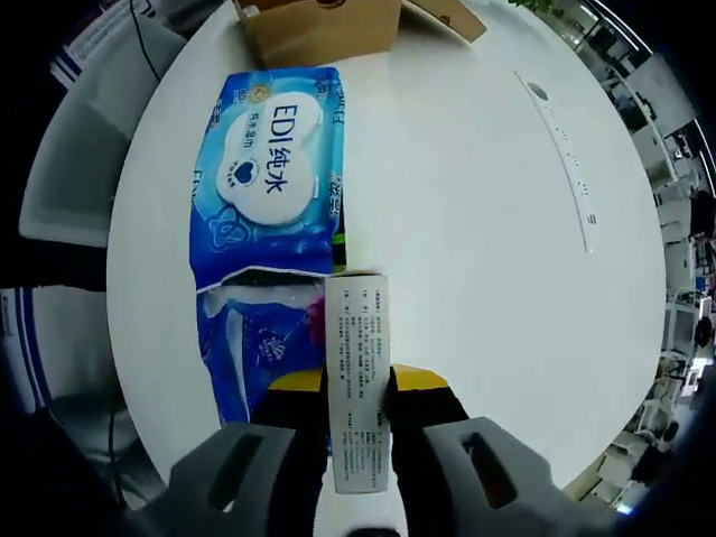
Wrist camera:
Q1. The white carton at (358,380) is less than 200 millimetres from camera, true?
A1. Yes.

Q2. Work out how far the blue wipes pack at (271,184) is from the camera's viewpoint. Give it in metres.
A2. Depth: 0.137 metres.

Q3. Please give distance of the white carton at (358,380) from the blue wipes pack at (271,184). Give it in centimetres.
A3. roughly 12.3 centimetres

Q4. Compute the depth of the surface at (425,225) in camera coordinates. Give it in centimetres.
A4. 17.2 centimetres, roughly.

